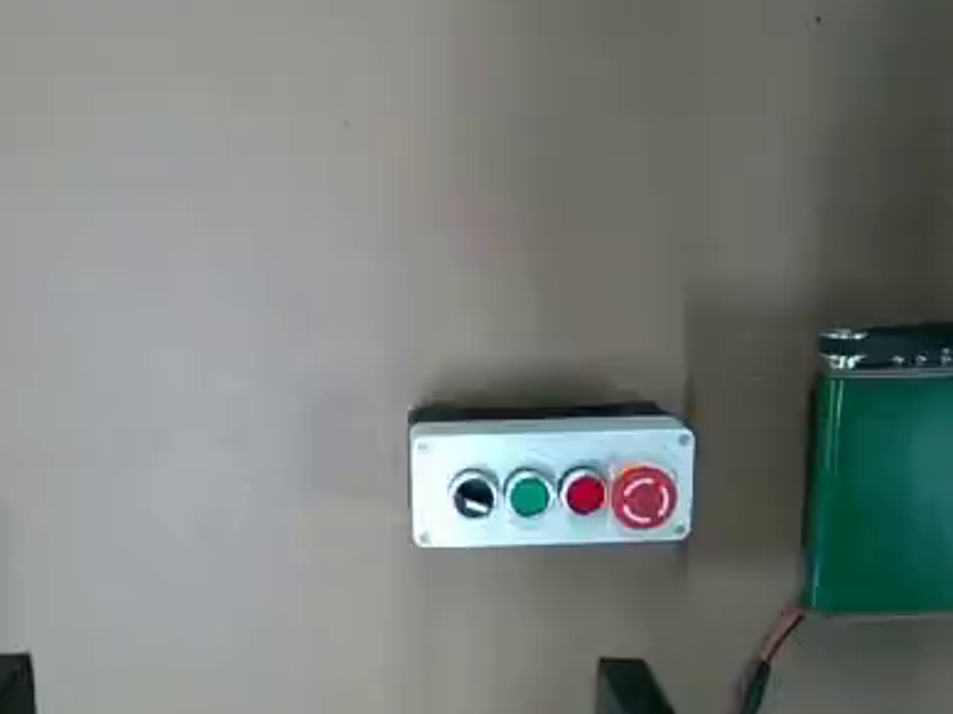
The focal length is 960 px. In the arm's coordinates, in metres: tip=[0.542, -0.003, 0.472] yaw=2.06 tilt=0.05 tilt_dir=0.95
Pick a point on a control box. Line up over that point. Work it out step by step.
Control box: at (497, 479)
Where the gripper would land: (357, 320)
Error right in the image ≈ 0.085 m
Error up in the image ≈ -0.088 m
Image right, in the arm's axes = (cos(yaw), sin(yaw)) = (cos(2.06), sin(2.06)) = (-0.470, 0.883)
Image up, in the arm's axes = (-sin(yaw), cos(yaw)) = (-0.883, -0.470)
Move = error right × image right + error up × image up = 0.085 × (-0.470, 0.883) + (-0.088) × (-0.883, -0.470) = (0.038, 0.116) m
Target = tip + move = (0.542, -0.003) + (0.038, 0.116) = (0.580, 0.113) m
Distance to move = √(0.038² + 0.116²) = 0.122 m
Lined up before the move (within 0.02 m)? 0.122 ≥ 0.02, so no
